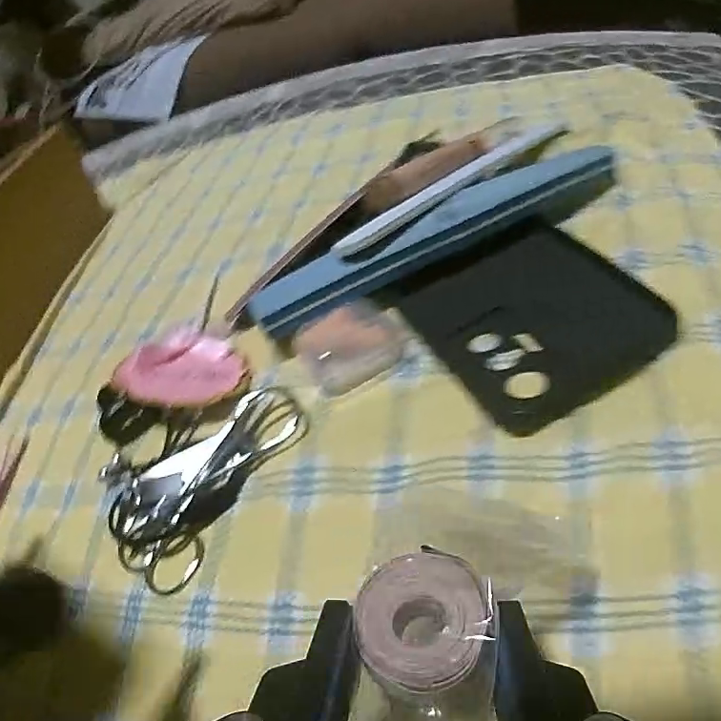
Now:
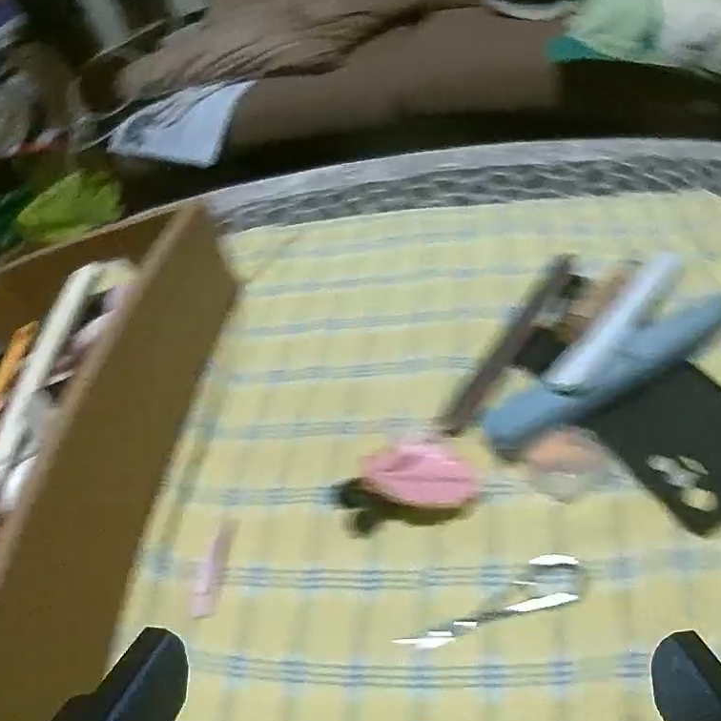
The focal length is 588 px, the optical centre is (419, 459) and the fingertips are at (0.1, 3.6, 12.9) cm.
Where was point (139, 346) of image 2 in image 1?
out of view
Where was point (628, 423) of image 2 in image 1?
[441, 296]
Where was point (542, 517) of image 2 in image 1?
[301, 414]
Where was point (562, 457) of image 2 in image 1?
[338, 338]
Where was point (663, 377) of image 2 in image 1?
[501, 239]
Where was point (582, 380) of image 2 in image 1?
[374, 241]
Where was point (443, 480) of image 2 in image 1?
[202, 376]
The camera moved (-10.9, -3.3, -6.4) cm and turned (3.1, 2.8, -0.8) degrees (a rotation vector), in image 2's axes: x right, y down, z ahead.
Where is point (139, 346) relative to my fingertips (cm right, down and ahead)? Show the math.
In image 1: out of view, so can't triangulate
Depth by eye: about 29.9 cm
Right of the camera: about -15.7 cm
Down from the camera: about -6.4 cm
Offset = (right, down, depth) - fingertips = (-15.7, -6.4, 29.9) - (0.1, 3.6, 12.9) = (-15.8, -10.0, 17.0) cm
Would the fingertips close on that exact spot? no
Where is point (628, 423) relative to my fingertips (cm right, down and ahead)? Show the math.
In image 1: (441, 296)
Lens distortion: small
Without the rotation = (441, 296) rotated by (-3.1, -2.8, 0.8) degrees = (414, 330)
Parallax in x = 414 - 628 = -214 px
Pixels from centre = 414 - 419 = -5 px
Depth = (focal length * move right - pixels from centre * move ahead) / parallax = (588 * (-10.9) - (-5) * (-6.4)) / (-214) = (-6409.2 - 32) / (-214) = -6441.2 / (-214) = 30.1 cm
Right of the camera: about 11.2 cm
Down from the camera: about -1.9 cm
Offset = (right, down, depth) - fingertips = (11.2, -1.9, 30.1) - (0.1, 3.6, 12.9) = (11.1, -5.5, 17.2) cm
Would the fingertips close on that exact spot? no
